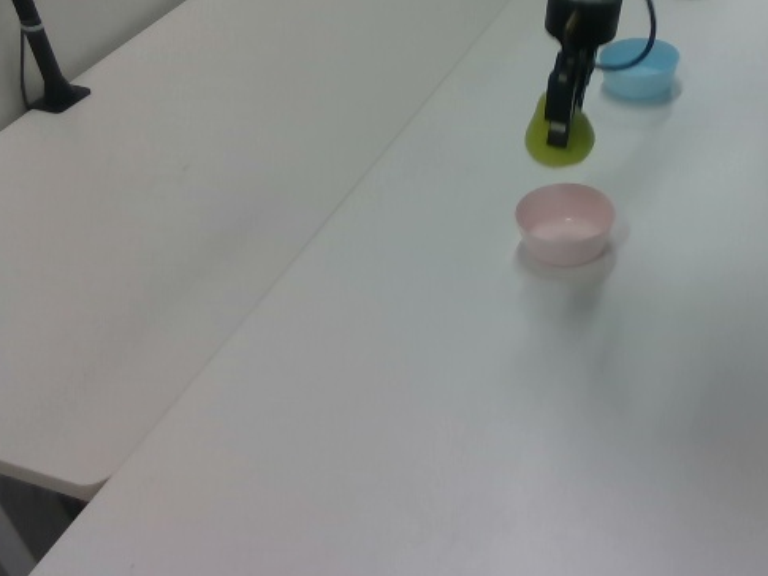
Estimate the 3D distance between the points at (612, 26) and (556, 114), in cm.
10.4
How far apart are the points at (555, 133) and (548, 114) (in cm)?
3.5
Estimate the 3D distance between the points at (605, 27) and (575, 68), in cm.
5.1
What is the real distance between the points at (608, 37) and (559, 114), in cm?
9.2
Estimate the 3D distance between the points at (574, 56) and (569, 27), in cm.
3.0
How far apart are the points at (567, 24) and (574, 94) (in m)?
0.08
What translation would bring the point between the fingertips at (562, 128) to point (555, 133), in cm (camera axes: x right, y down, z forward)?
-1.1, 0.9, -4.7
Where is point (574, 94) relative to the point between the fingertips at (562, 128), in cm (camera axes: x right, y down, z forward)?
0.7, -3.1, -6.9
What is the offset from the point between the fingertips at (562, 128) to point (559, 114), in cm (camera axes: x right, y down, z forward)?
-0.8, -0.9, -7.8
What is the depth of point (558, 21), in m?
0.95
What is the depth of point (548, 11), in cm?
96.0
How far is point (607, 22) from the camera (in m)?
0.95
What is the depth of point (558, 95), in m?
0.97
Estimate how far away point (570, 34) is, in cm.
95.0
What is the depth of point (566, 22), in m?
0.95
